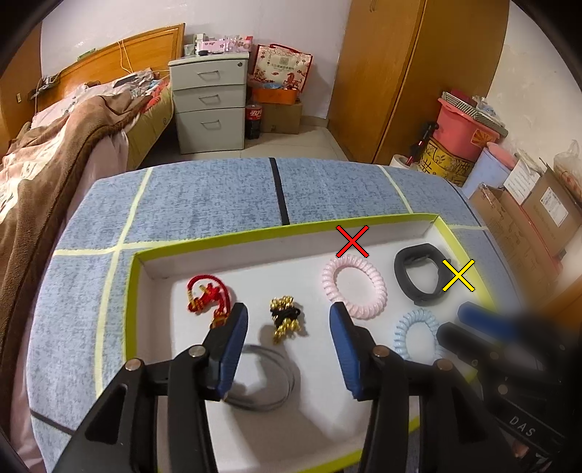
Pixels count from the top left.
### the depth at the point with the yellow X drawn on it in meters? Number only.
0.177

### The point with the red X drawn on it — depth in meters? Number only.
0.185

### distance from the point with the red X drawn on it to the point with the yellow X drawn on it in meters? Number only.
0.122

